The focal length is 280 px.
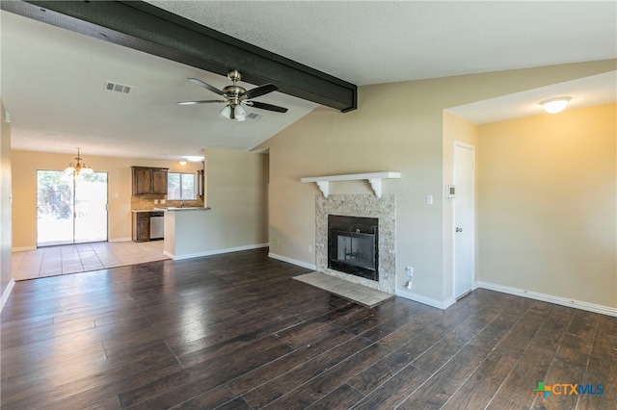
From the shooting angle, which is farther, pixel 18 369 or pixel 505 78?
pixel 505 78

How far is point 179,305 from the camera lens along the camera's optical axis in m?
3.63

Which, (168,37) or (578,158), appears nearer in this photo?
(168,37)

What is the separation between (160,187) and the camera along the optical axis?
9.19m

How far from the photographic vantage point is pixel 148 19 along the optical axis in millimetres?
2369

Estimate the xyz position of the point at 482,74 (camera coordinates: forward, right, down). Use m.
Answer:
(3.22, 1.98, -1.49)

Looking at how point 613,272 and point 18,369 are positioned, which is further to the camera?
point 613,272

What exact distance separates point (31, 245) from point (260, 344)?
825cm

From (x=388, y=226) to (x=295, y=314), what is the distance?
1790 millimetres

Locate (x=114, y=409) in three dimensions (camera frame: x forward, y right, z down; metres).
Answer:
(1.86, -1.28, 1.35)

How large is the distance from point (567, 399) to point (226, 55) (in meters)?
3.99

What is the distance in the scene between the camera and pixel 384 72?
355 cm

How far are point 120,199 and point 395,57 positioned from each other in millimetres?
8949

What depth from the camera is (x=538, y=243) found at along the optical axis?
376cm

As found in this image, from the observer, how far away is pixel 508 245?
4027 millimetres

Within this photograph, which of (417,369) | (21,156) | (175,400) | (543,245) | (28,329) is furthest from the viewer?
(21,156)

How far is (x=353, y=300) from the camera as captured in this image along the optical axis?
3.79 meters

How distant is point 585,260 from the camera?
343 cm

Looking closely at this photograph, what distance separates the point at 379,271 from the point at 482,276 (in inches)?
63.0

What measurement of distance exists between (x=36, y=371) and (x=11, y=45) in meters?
3.11

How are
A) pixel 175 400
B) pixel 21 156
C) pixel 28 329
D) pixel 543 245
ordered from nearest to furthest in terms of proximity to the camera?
1. pixel 175 400
2. pixel 28 329
3. pixel 543 245
4. pixel 21 156

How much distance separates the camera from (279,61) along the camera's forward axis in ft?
10.7

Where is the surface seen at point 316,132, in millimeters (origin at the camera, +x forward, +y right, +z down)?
(5320, 154, -1372)
